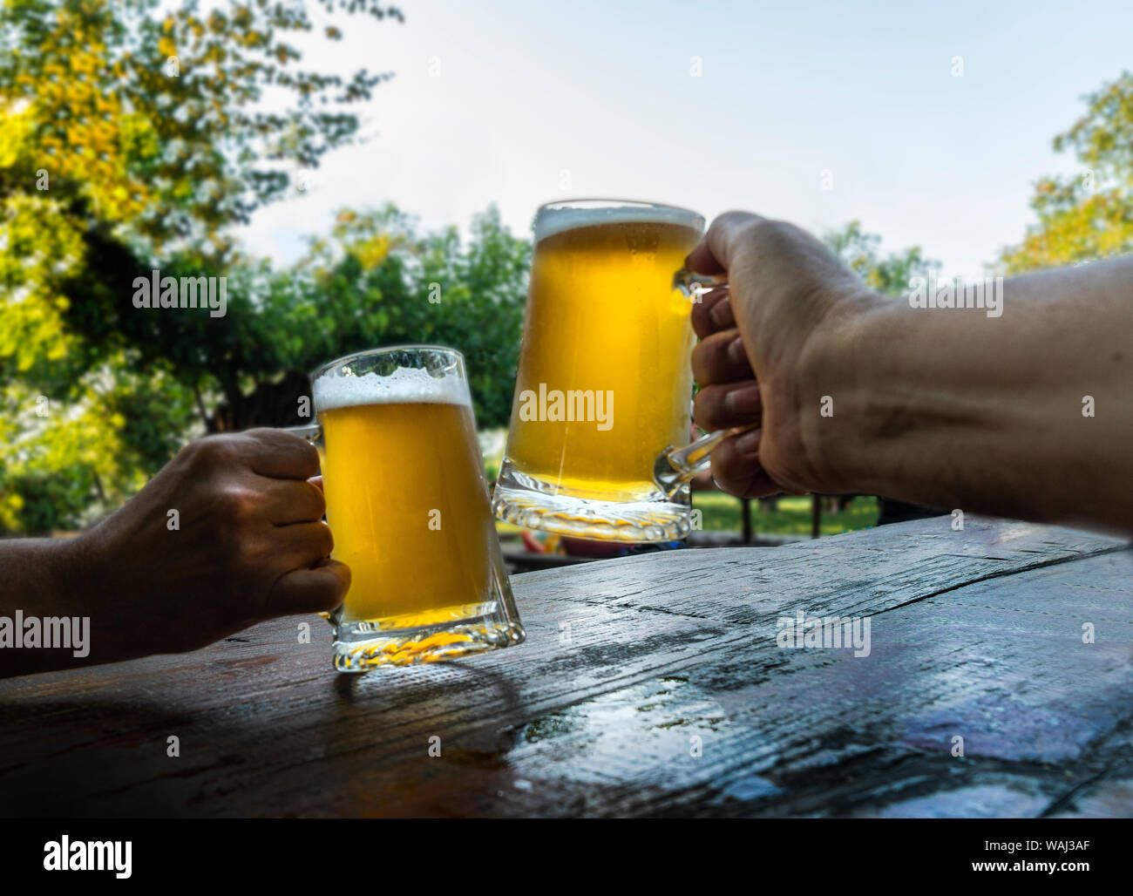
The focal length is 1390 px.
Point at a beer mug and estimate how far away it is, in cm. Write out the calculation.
Location: (605, 376)
Edges: (595, 536), (619, 203)
Apparent size = √((619 − 595)² + (536 − 203)²) = 334 px
True size ≈ 15.0 cm
Depth = focal length × true size ÷ apparent size = 1390 × 15.0 ÷ 334 = 62.4 cm
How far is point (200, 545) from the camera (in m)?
0.557
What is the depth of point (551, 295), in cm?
63.4
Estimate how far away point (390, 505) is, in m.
0.574
